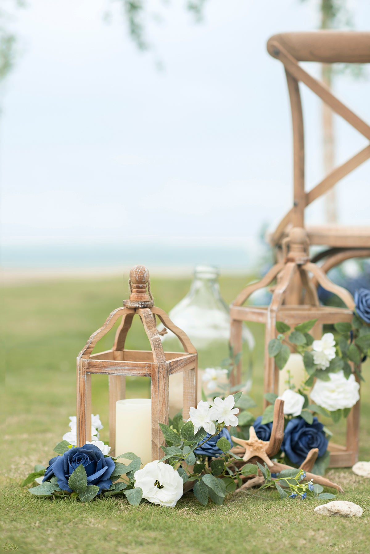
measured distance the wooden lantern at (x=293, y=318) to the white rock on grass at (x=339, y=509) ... 1.4 ft.
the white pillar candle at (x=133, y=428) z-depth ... 4.4 ft.
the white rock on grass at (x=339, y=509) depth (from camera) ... 4.1 ft.
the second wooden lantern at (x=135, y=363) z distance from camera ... 4.2 ft.
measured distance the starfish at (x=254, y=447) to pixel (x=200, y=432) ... 0.5 ft.
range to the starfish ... 4.6 ft.
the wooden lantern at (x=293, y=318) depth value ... 5.2 ft.
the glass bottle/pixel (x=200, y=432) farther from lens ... The glass bottle.
